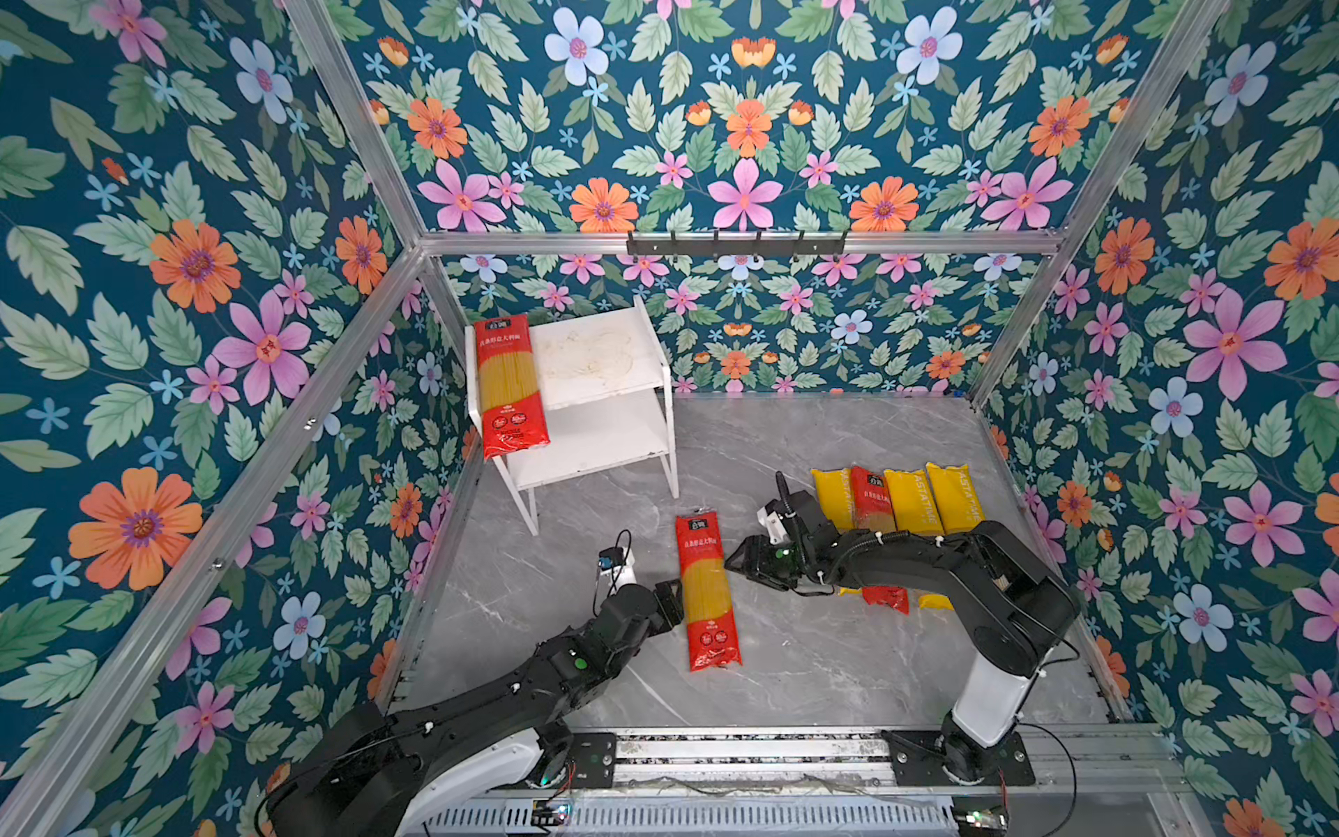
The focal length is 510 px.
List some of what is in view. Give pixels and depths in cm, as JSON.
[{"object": "red spaghetti bag right of pair", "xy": [512, 409], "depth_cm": 72.1}, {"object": "aluminium front rail", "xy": [860, 760], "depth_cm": 76.4}]
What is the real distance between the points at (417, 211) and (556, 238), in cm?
24.4
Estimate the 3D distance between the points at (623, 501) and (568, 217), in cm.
55.1
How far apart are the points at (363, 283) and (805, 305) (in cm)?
80.8
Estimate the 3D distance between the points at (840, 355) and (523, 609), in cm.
85.3
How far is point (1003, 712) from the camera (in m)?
0.583
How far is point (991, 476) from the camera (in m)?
1.093
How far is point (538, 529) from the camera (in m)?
1.005
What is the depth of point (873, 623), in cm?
89.1
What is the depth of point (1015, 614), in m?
0.496
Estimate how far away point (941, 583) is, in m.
0.520
